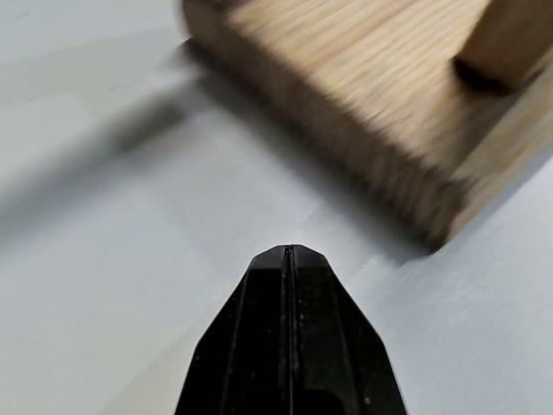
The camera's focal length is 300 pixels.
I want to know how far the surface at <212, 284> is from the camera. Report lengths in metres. About 0.102 metres.
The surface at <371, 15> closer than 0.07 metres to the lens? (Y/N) N.
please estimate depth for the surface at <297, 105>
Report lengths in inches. About 5.2 inches.
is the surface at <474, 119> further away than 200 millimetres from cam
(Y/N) N.
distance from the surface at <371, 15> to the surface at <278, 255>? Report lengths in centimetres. About 11.6 centimetres.
